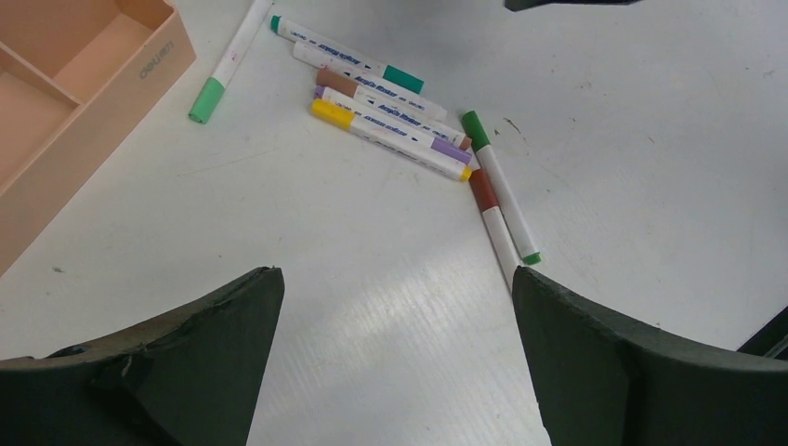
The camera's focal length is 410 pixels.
If a strip of tape covers one side edge of the picture far enough to hide the green-capped marker at x=471, y=123 but not the white marker at x=308, y=55, which edge is it on: left or right?

Right.

If a sheet were pulled sideways across the picture so it covered the white marker at x=308, y=55 before the green-capped marker at x=471, y=123, which side would it come from, left or right?

Left.

